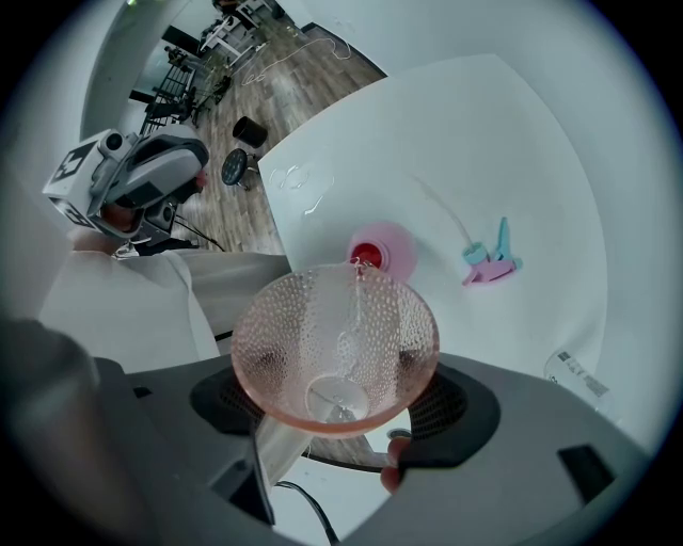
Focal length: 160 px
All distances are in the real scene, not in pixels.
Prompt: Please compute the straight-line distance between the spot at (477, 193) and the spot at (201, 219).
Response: Roughly 276.0 centimeters.

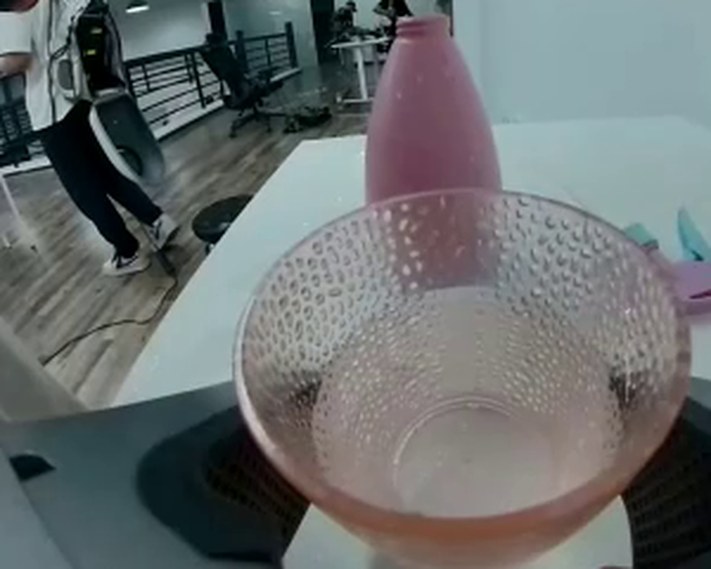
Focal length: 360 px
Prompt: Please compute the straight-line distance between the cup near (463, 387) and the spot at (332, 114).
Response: Roughly 426.2 centimeters.

